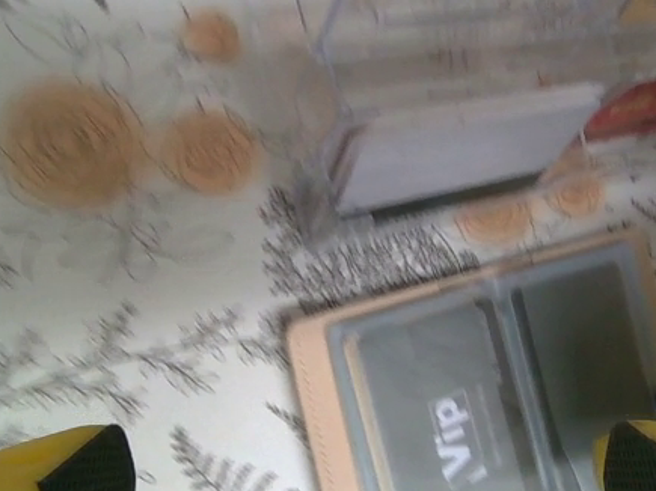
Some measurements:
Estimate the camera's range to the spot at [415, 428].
7.6 inches
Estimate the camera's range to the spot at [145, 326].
7.1 inches
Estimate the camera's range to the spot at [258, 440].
7.3 inches
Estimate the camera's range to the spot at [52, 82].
7.1 inches
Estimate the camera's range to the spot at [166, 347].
7.1 inches
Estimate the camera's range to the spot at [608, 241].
9.3 inches
